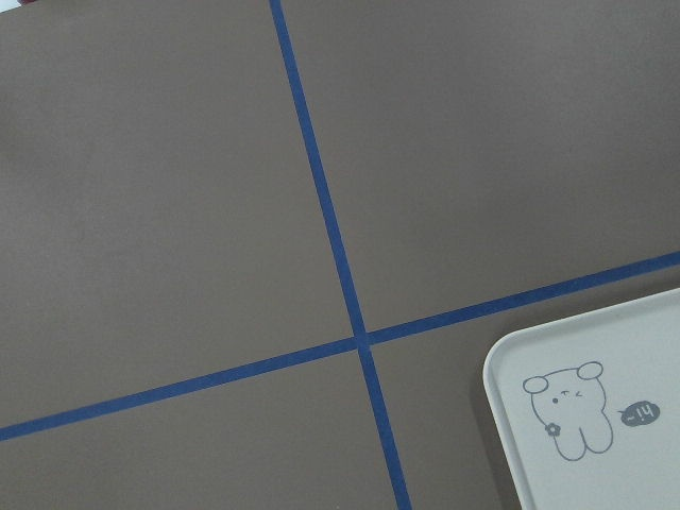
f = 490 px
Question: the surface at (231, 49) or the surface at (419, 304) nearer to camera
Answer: The surface at (419, 304).

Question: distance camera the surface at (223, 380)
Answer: 38.9 centimeters.

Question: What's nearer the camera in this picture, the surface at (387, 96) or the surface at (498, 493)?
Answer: The surface at (498, 493).

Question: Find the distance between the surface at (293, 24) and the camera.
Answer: 45.1 centimeters.

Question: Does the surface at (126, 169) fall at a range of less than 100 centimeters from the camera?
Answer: Yes.

